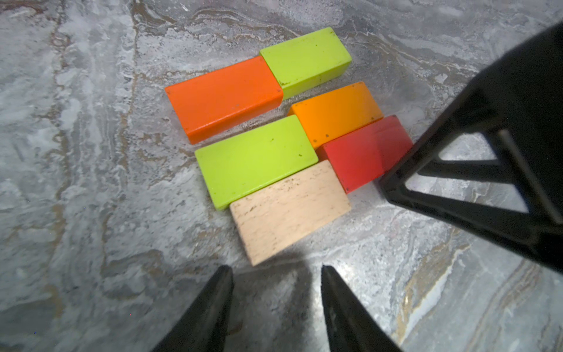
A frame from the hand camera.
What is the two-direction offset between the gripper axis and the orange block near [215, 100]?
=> 32 millimetres left, 70 millimetres up
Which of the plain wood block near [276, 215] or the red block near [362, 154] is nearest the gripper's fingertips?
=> The plain wood block
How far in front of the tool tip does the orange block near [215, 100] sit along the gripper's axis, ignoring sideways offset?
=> Approx. 43 millimetres
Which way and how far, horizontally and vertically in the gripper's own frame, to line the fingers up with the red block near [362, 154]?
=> 47 millimetres right, 44 millimetres up
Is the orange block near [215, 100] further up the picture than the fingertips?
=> Yes
